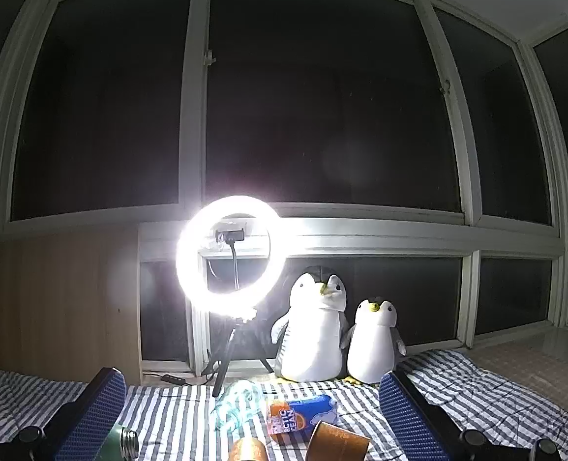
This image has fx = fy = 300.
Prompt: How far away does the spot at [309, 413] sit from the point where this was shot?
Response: About 452 millimeters

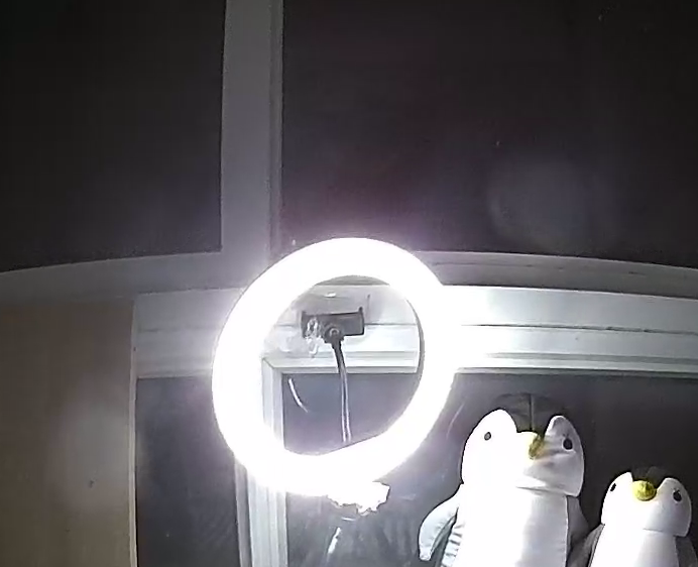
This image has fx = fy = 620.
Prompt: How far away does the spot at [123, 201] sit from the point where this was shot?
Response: About 757 millimeters

